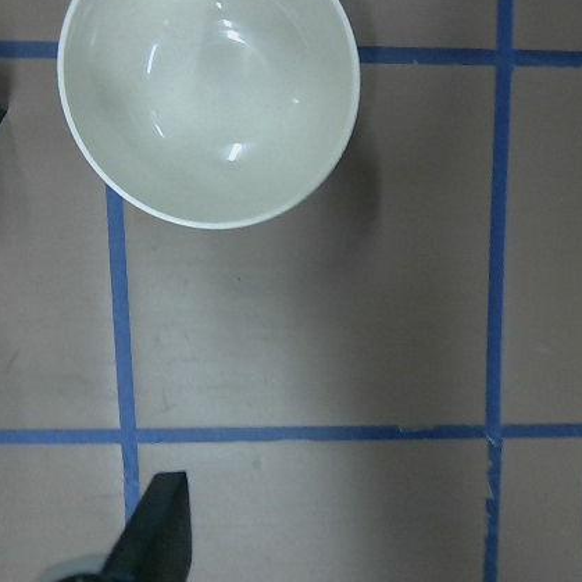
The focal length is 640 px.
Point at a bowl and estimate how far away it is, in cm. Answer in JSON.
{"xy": [210, 67], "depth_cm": 38.7}
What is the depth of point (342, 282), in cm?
41.4
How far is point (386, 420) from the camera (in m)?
0.43
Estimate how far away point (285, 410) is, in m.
0.42
